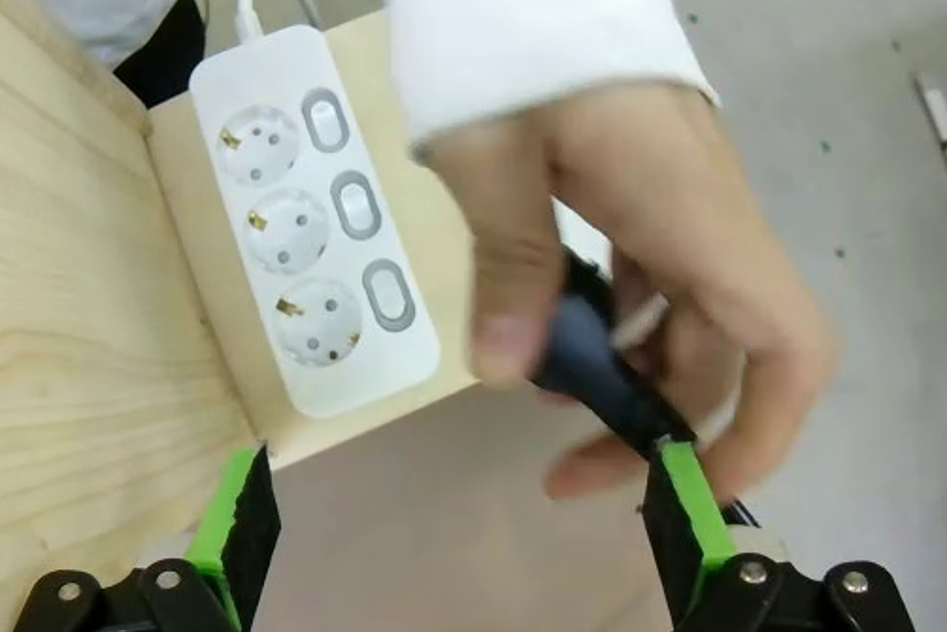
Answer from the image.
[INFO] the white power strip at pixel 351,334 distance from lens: 28.7 cm
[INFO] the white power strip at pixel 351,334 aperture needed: 6.8 cm
